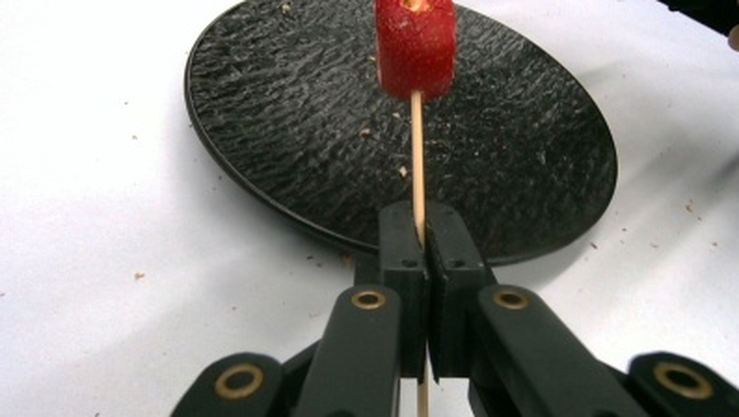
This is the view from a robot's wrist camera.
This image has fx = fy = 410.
Q1. Can you measure point (438, 300) to point (602, 330)?
(A) 5.4 cm (B) 23.9 cm (C) 11.4 cm
A1. (C) 11.4 cm

Q2. Checking: how far is point (289, 90) from my camera right now?
(A) 63.5 cm (B) 114.4 cm (C) 35.2 cm (D) 19.5 cm
A2. (D) 19.5 cm

Q3. If I drew a straight line from point (630, 304) to point (326, 123), how long would it be?
(A) 26.5 cm (B) 15.3 cm
A3. (B) 15.3 cm

Q4. Kindly provide the distance between point (120, 414) and point (289, 90).
(A) 7.7 cm (B) 4.1 cm (C) 14.5 cm
A4. (C) 14.5 cm

Q5. Camera-to-point (602, 330) range?
(A) 15.6 cm (B) 28.7 cm
A5. (A) 15.6 cm

Q6. Does the camera see point (438, 300) at a greater distance than point (326, 123)?
(A) Yes (B) No
A6. (B) No

